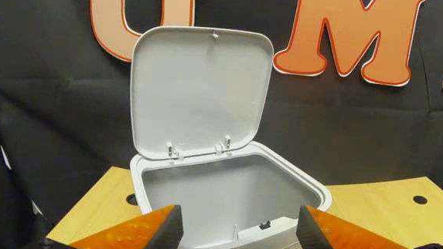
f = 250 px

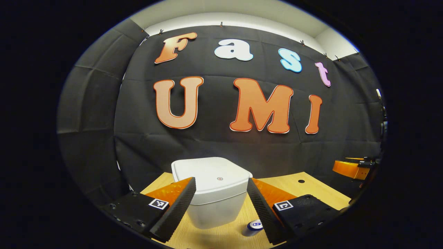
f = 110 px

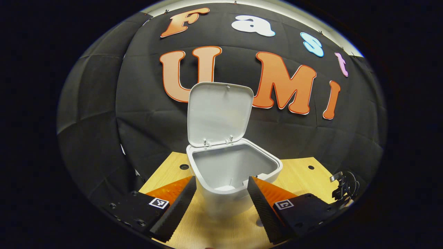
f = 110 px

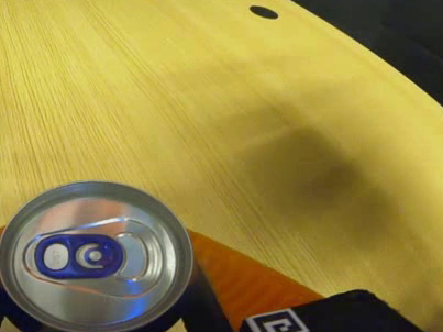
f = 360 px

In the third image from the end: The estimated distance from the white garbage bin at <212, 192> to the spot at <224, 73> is 61.6 cm.
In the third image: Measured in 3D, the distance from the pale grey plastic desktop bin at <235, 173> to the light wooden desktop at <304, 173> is 50.9 cm.
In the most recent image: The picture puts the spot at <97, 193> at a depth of 11.5 cm.
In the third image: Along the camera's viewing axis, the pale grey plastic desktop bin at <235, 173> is 46.8 cm out.
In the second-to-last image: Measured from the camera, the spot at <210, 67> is 42.8 cm away.
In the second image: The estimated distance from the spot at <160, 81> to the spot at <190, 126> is 37.9 cm.
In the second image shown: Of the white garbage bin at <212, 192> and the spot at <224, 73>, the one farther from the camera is the spot at <224, 73>.
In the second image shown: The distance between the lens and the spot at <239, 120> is 59.2 cm.
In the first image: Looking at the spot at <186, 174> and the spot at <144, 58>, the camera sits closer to the spot at <144, 58>.
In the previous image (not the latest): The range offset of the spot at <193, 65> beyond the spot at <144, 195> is 37.1 cm.
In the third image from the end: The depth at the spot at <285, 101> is 56.9 cm.
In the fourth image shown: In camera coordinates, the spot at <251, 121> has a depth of 38.2 cm.
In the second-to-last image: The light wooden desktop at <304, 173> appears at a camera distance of 53.1 cm.
